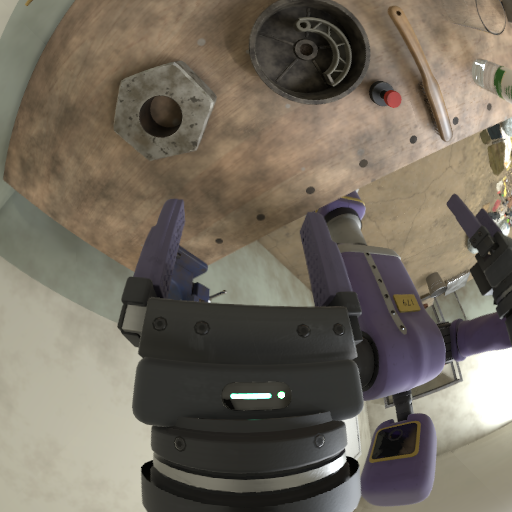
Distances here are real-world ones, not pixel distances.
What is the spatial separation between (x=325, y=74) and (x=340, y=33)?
0.223ft

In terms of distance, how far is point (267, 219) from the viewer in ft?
1.601

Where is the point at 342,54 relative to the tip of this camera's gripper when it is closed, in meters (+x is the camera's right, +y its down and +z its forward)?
(0.125, -0.253, 0.083)

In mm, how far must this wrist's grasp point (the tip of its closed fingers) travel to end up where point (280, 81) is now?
271

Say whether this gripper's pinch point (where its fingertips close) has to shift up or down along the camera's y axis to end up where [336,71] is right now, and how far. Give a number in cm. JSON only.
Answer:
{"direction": "up", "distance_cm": 23.1}

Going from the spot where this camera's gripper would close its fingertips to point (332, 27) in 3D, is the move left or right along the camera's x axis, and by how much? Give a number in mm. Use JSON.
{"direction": "right", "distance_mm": 104}

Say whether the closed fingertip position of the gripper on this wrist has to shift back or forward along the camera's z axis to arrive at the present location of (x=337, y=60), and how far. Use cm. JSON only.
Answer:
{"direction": "forward", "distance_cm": 8.7}

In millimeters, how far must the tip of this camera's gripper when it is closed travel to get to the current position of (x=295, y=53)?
283

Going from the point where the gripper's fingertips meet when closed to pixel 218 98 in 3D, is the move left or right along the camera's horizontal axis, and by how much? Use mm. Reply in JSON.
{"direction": "left", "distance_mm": 51}

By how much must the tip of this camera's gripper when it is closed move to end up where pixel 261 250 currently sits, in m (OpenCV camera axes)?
(0.050, -0.021, 1.695)

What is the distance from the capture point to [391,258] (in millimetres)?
464

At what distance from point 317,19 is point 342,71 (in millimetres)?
84

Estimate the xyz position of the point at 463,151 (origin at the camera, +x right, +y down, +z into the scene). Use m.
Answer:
(1.577, -0.794, 1.093)

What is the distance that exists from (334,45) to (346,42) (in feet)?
0.057

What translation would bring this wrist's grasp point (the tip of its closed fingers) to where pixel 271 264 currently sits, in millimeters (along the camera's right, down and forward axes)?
(134, 93, 1748)

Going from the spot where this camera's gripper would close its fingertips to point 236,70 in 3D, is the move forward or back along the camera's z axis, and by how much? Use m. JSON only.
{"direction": "forward", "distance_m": 0.125}

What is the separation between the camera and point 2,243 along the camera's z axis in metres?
0.364

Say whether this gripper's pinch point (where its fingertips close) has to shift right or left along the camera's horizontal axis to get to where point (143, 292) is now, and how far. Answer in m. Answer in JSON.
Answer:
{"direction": "left", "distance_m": 0.035}

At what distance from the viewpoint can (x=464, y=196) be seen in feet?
4.660

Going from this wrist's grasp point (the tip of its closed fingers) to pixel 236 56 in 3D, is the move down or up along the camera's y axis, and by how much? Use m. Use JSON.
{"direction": "up", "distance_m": 0.259}
